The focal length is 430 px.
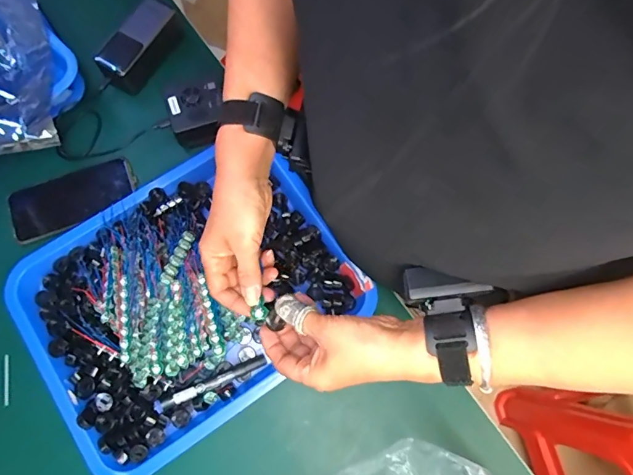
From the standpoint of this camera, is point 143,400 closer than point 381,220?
No

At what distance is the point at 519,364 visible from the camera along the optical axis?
11.84 inches

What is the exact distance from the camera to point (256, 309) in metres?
0.403

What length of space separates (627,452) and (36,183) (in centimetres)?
111.4

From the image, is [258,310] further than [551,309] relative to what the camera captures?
Yes

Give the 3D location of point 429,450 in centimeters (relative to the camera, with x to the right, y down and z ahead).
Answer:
(11.7, 22.2, 44.9)

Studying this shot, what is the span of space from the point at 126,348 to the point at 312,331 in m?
0.229

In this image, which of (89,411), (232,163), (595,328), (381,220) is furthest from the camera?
(89,411)

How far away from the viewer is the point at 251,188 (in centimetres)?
39.0

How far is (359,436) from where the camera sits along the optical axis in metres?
0.517

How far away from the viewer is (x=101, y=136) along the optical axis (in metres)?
0.611

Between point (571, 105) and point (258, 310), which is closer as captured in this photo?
point (571, 105)

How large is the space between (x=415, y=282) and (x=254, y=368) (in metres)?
0.247

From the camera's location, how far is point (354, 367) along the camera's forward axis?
34.4cm

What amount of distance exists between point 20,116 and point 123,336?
301mm

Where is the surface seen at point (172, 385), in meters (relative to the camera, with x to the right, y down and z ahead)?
(-0.167, 0.171, 0.486)

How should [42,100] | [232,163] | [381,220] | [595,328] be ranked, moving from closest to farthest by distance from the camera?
[595,328] → [381,220] → [232,163] → [42,100]

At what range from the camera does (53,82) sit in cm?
54.7

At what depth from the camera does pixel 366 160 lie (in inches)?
11.58

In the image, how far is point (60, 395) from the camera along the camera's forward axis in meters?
0.489

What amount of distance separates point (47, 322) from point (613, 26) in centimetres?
57.9

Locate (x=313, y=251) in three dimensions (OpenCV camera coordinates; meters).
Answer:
(-0.005, 0.020, 0.554)

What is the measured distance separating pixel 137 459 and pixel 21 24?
0.548 metres
